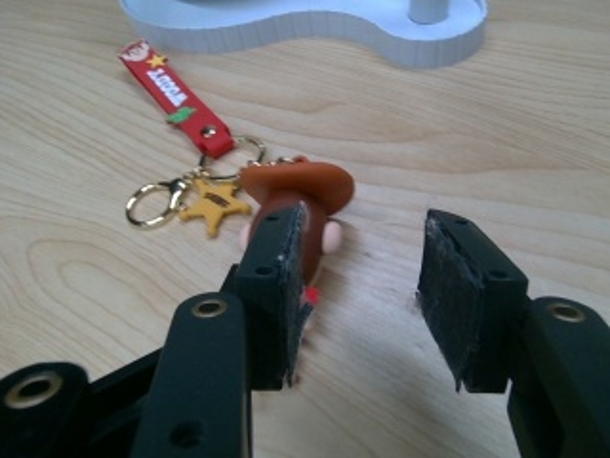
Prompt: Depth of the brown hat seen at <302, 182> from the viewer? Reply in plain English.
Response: Relative to the camera, the brown hat seen at <302, 182> sits at a depth of 12.8 cm.

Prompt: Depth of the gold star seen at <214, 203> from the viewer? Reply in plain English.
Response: Relative to the camera, the gold star seen at <214, 203> sits at a depth of 17.5 cm.

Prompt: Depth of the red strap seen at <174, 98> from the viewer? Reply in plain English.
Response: Relative to the camera, the red strap seen at <174, 98> sits at a depth of 21.2 cm.

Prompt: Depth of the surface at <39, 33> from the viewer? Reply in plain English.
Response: Relative to the camera, the surface at <39, 33> sits at a depth of 29.6 cm.

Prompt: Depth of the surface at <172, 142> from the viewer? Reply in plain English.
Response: Relative to the camera, the surface at <172, 142> sits at a depth of 20.4 cm.

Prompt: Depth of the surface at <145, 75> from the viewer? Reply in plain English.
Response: Relative to the camera, the surface at <145, 75> sits at a depth of 22.6 cm.

